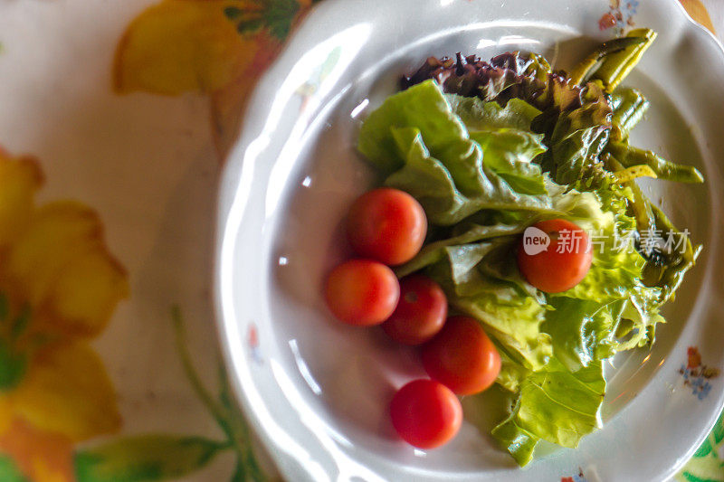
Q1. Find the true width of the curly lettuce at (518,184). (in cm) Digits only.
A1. 12.7

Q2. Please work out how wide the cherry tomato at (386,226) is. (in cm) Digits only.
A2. 2.9

